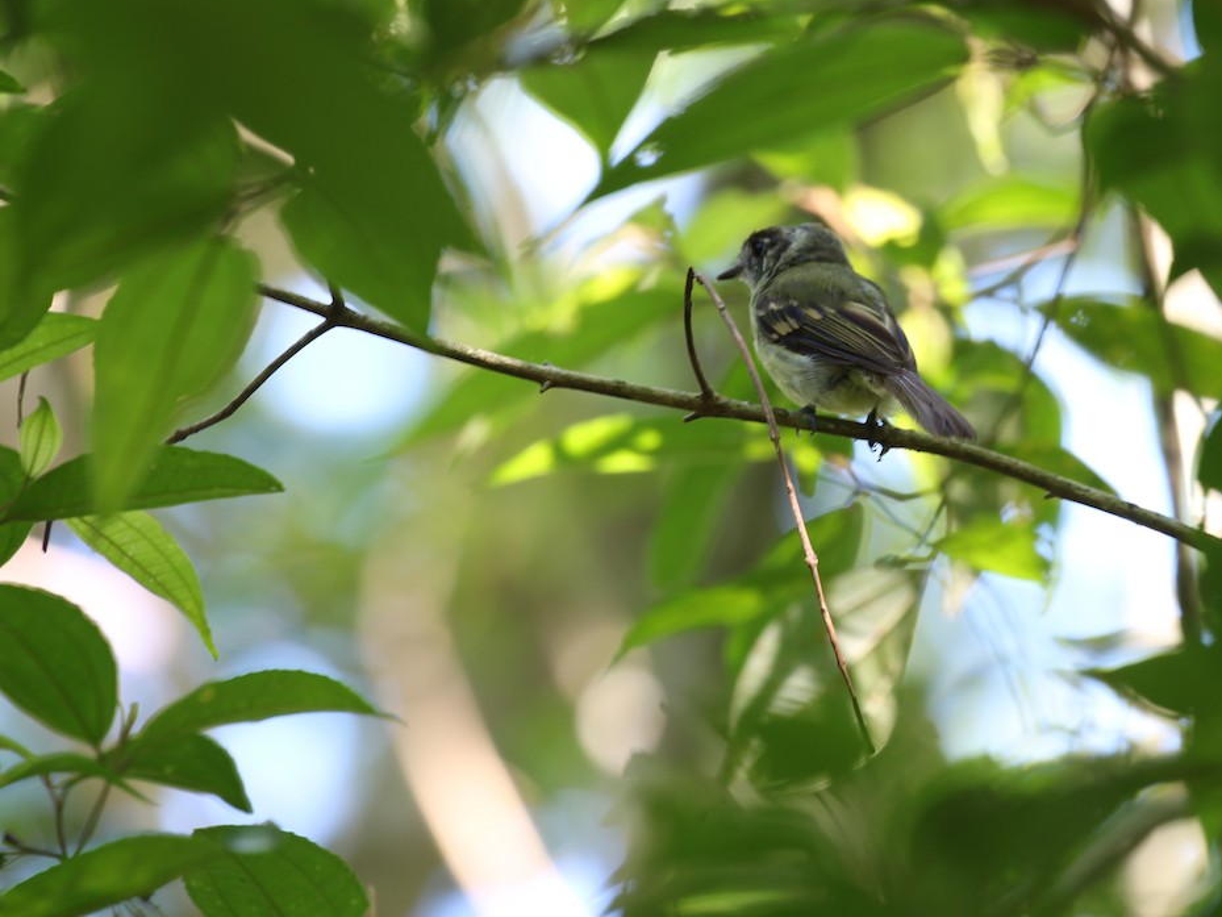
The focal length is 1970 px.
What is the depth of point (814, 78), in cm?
80.2
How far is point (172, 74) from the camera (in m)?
0.404
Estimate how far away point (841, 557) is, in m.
0.972
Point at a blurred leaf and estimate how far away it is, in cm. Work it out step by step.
Pixel: (795, 99)
Edges: (592, 194), (955, 36)
Apparent size = sqrt((955 - 592)^2 + (194 - 36)^2) = 396 px
Physical size: about 16.0 cm
Distance from the camera = focal length * physical size / apparent size = 1970 * 16.0 / 396 = 79.6 cm
